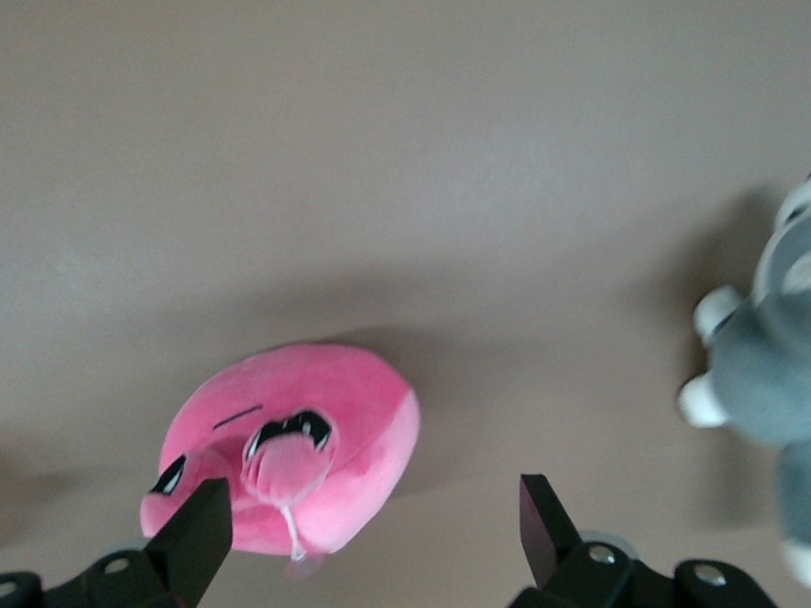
Q: I need the approach-axis distance from the fingertips to the pink plush toy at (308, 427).
A) 9.4cm
B) 15.1cm
C) 24.4cm
A: A
Q: Which way, and how far, should the hand shift sideways to be centered on the pink plush toy?
A) right 4.1cm
B) left 4.1cm
A: B
